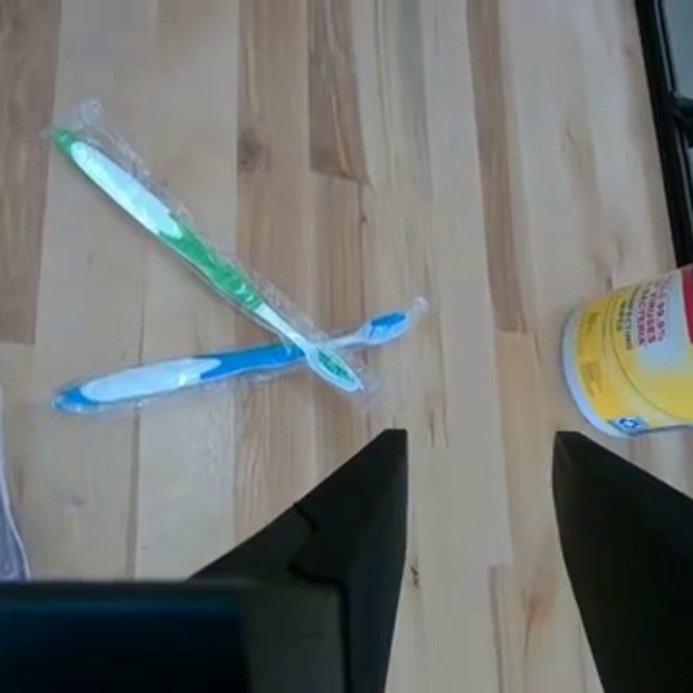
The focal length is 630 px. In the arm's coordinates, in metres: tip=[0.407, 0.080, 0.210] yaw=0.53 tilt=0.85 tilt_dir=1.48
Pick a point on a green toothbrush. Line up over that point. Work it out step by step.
Green toothbrush: pixel (110, 176)
Going straight down, the gripper lands at: (176, 509)
Offset right in the picture ≈ -0.050 m
Offset up in the picture ≈ 0.151 m
Picture right, in the arm's axes = (cos(yaw), sin(yaw)) = (cos(0.53), sin(0.53)) = (0.863, 0.506)
Picture up, in the arm's axes = (-sin(yaw), cos(yaw)) = (-0.506, 0.863)
Move = offset right * picture right + offset up * picture up = -0.050 * (0.863, 0.506) + 0.151 * (-0.506, 0.863) = (-0.120, 0.105) m
Target = tip + move = (0.407, 0.080) + (-0.120, 0.105) = (0.287, 0.185) m
Distance to move = sqrt((-0.120)^2 + 0.105^2) = 0.159 m
Already lined up (within 0.02 m)? 0.159 >= 0.02, so no
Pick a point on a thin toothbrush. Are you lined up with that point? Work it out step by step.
Thin toothbrush: pixel (158, 378)
Going straight down, the gripper lands at: (176, 509)
Offset right in the picture ≈ -0.015 m
Offset up in the picture ≈ 0.059 m
Picture right, in the arm's axes = (cos(yaw), sin(yaw)) = (cos(0.53), sin(0.53)) = (0.863, 0.506)
Picture up, in the arm's axes = (-sin(yaw), cos(yaw)) = (-0.506, 0.863)
Move = offset right * picture right + offset up * picture up = -0.015 * (0.863, 0.506) + 0.059 * (-0.506, 0.863) = (-0.043, 0.043) m
Target = tip + move = (0.407, 0.080) + (-0.043, 0.043) = (0.364, 0.123) m
Distance to move = sqrt((-0.043)^2 + 0.043^2) = 0.061 m
Lined up (within 0.02 m)? 0.061 >= 0.02, so no
